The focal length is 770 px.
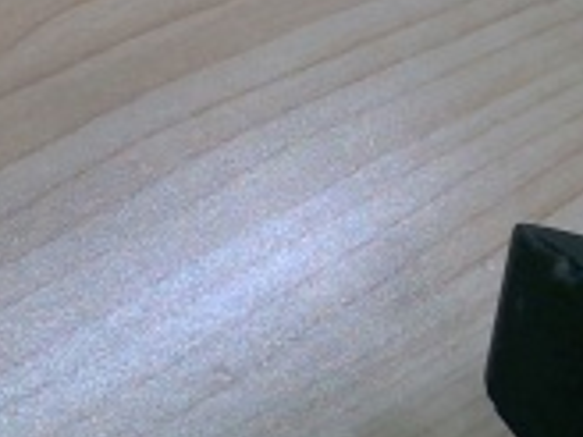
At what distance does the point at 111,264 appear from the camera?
0.371 feet

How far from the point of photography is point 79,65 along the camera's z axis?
13.1 centimetres

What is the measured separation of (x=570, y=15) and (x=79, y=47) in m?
0.10

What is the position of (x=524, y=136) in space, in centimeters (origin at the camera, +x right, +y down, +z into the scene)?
(4.1, -1.5, 15.3)

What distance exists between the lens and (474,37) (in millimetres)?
163

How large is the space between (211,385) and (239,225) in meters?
0.03

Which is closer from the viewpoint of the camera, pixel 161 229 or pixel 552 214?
pixel 161 229

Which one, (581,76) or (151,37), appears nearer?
(151,37)

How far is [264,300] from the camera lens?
118 millimetres

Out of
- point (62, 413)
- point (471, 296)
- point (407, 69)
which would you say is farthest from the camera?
point (407, 69)

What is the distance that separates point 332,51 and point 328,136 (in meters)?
0.02

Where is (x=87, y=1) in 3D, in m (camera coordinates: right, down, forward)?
(-0.037, -0.039, 0.139)

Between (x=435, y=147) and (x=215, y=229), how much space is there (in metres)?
0.05

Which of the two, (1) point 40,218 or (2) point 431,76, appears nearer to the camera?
(1) point 40,218

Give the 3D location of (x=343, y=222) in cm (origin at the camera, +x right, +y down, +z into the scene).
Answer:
(0.8, 0.1, 13.0)

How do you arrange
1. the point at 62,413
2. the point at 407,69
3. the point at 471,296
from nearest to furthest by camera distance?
the point at 62,413 < the point at 471,296 < the point at 407,69

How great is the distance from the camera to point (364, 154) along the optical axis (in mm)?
139

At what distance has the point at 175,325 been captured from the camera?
0.365ft

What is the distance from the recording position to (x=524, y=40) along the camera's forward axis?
16.7 centimetres

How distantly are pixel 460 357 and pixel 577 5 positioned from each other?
0.09 meters

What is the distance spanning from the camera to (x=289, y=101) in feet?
0.46

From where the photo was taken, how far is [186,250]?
0.12 m

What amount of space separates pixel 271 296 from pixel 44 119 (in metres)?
0.05
